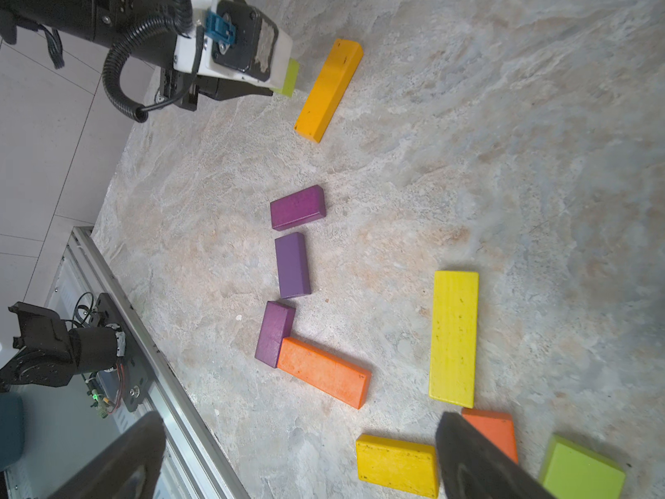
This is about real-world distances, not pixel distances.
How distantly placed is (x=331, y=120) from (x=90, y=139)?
529 millimetres

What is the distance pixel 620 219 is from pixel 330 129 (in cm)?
23.8

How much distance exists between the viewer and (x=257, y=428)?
0.29 metres

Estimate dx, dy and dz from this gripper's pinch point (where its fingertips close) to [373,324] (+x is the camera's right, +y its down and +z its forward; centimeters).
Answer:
(4.6, 0.9, 16.6)

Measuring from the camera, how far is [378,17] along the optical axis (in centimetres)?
30.4

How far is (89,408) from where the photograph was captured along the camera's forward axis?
0.43 metres

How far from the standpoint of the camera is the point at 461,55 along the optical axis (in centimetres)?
26.2

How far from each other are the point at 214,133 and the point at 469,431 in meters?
0.43

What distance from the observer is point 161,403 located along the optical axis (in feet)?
1.18

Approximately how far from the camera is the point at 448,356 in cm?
21.6

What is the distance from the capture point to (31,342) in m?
0.30

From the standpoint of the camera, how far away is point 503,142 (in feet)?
0.78

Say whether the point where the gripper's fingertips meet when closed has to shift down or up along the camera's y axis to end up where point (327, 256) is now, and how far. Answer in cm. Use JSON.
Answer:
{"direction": "up", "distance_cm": 4.8}

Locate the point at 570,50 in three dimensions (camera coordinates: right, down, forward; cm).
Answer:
(16.9, -13.2, 23.1)

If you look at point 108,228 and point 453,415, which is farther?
point 108,228

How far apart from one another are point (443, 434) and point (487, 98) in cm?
24.6

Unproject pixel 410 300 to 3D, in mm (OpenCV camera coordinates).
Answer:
(65, 42, 248)

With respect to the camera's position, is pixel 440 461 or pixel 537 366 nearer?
pixel 440 461

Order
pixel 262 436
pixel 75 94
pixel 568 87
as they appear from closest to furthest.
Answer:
pixel 568 87 < pixel 262 436 < pixel 75 94

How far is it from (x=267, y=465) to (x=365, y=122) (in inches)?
13.68

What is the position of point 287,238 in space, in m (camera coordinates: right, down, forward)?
(-0.050, -0.010, 0.295)

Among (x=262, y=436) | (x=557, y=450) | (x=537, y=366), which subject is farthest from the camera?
(x=262, y=436)

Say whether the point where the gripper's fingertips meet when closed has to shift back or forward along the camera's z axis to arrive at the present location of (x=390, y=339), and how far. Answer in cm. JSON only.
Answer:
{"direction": "forward", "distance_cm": 15.8}

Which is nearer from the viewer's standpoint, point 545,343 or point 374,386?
point 545,343

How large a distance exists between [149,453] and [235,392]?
0.876ft

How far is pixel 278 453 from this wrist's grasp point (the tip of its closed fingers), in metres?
0.24

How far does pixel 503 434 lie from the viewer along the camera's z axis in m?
0.20
